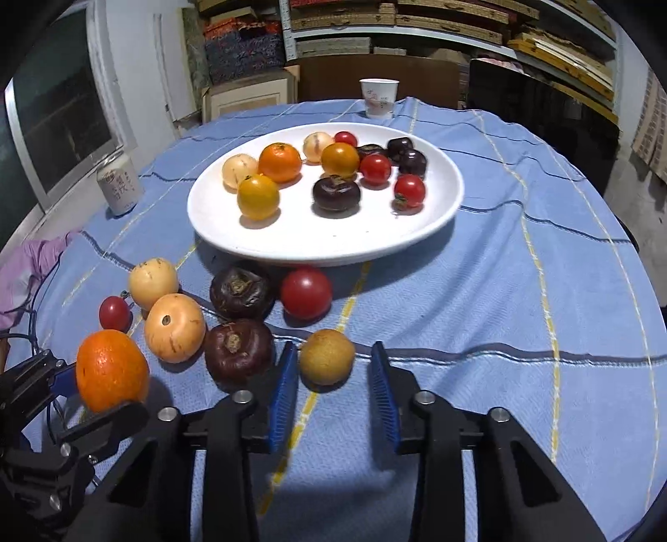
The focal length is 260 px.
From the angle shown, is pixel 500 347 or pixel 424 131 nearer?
pixel 500 347

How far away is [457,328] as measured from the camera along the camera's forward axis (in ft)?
0.470

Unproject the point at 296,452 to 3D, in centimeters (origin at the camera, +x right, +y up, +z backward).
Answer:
(-1.9, -8.3, -10.6)

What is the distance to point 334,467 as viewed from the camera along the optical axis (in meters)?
0.101

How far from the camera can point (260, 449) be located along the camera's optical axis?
0.208 ft

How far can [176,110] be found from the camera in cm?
106.3

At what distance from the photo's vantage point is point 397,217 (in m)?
0.204

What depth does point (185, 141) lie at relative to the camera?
0.446m

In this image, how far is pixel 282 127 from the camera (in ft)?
1.408

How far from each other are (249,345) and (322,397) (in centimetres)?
4.7

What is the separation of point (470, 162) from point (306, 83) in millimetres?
1223

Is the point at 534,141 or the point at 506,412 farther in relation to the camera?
the point at 534,141

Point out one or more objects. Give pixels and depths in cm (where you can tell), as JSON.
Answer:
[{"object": "small brown fruit", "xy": [327, 357], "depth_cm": 11.8}, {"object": "white plate", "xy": [442, 209]}, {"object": "red tomato", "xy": [306, 292], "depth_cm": 14.4}, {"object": "small cherry tomato", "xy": [113, 312]}, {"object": "paper cup", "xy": [378, 98], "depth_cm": 39.1}, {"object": "pink cloth", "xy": [21, 270]}]

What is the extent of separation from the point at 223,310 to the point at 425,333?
0.122m

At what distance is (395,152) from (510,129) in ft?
1.495

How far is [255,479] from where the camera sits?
0.097 metres

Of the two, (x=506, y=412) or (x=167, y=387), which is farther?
(x=167, y=387)

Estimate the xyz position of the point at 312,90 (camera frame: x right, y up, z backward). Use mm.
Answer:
(-121, 1028, -1076)
